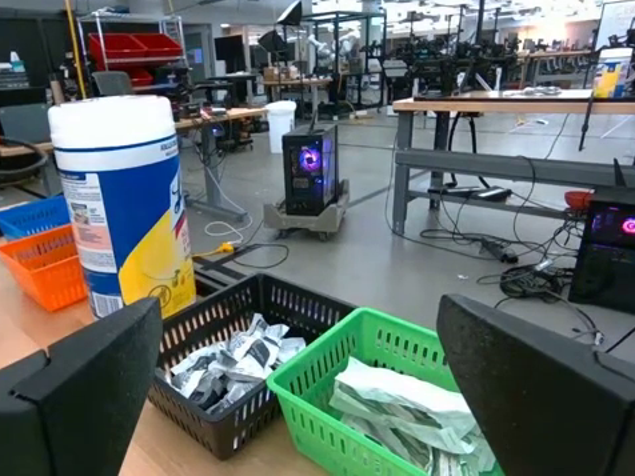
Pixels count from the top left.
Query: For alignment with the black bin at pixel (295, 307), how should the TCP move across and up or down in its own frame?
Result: Right: 21 mm; down: 133 mm.
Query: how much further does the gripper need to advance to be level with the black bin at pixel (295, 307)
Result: Roughly 236 mm.
